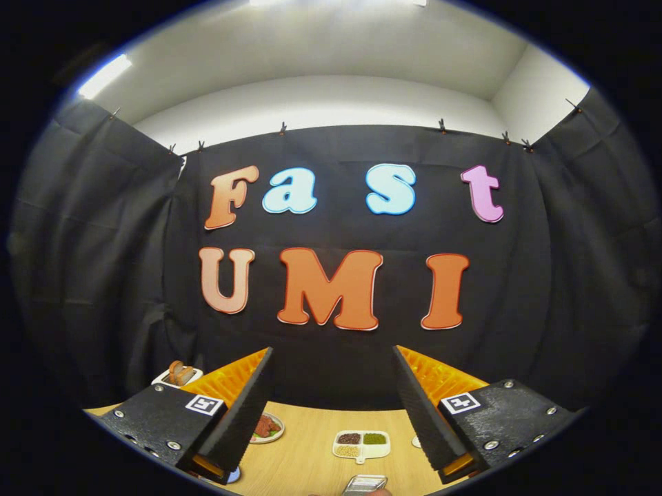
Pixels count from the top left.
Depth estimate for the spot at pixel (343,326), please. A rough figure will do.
Its depth is about 72 cm.
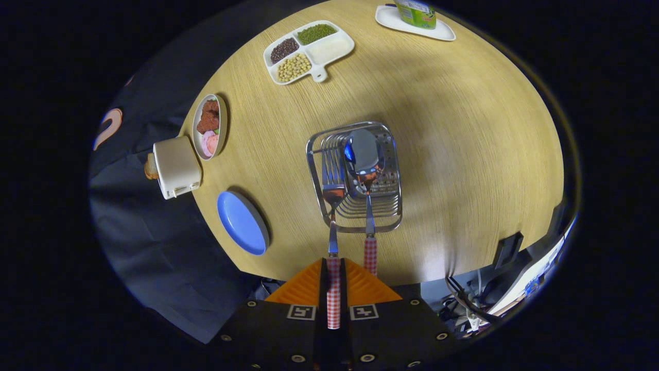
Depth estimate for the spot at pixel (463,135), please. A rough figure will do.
Its depth is about 16 cm.
